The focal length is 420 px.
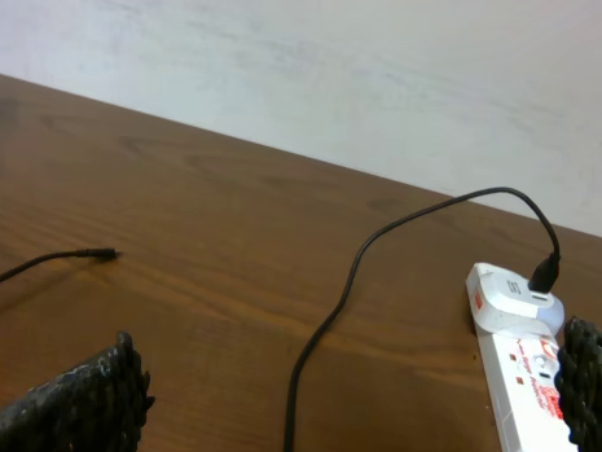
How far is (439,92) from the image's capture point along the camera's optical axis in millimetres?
531

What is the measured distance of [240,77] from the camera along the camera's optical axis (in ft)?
1.924

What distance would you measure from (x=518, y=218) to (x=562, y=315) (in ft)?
0.933

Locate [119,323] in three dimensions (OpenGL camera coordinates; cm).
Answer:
(-12.8, -6.9, -31.3)

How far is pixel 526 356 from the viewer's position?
0.979 feet

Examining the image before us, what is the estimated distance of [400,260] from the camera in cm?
43.3

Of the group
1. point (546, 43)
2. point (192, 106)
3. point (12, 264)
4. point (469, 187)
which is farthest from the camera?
point (192, 106)

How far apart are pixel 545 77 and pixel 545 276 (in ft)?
1.015

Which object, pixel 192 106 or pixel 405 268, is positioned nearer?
pixel 405 268

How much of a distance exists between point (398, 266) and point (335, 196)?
145mm

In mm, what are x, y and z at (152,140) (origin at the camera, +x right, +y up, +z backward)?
(-197, 114, -580)

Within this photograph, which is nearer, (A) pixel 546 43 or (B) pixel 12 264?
(B) pixel 12 264

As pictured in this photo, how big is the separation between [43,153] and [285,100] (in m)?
0.298

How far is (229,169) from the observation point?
547mm

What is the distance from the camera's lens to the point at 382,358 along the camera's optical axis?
31.9cm

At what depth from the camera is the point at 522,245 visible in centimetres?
50.0

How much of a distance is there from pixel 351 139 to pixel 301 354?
0.360 m

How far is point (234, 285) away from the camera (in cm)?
36.4

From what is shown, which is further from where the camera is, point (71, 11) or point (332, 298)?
point (71, 11)

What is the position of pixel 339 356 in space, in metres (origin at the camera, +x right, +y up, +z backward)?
(0.030, -0.098, -0.314)

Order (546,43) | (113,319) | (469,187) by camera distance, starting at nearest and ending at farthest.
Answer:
(113,319) → (546,43) → (469,187)

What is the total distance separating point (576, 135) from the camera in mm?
516

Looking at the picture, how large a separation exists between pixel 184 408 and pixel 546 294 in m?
0.279
